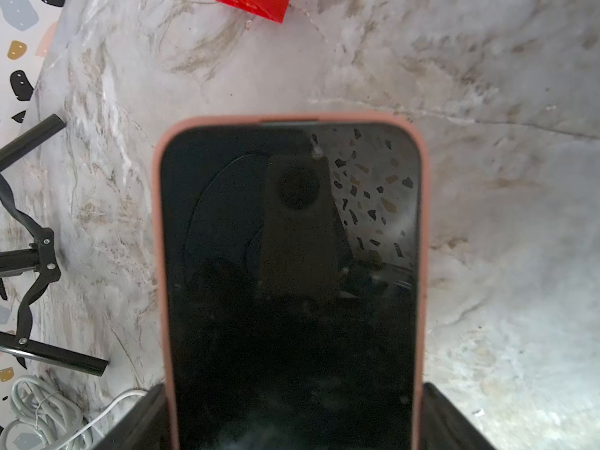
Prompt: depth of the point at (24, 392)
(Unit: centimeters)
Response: I'd say 42.0 cm.

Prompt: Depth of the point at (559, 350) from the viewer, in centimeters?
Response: 12.4 cm, roughly.

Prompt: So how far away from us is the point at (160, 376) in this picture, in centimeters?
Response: Close to 28.2 cm.

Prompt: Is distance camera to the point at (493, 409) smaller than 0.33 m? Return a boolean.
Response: true

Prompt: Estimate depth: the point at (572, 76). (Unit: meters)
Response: The depth is 0.115 m.

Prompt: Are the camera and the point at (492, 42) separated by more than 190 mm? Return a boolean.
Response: false

